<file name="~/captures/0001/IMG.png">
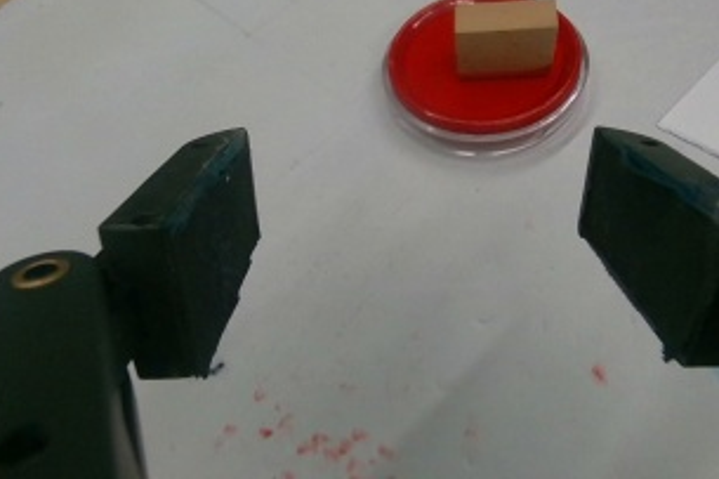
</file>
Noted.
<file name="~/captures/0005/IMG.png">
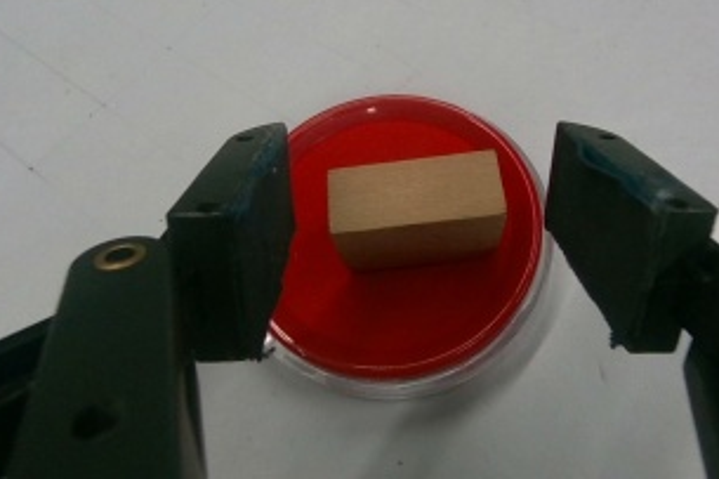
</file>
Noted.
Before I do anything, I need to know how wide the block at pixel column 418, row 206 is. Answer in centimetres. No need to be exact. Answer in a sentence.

I'd estimate 4 centimetres.

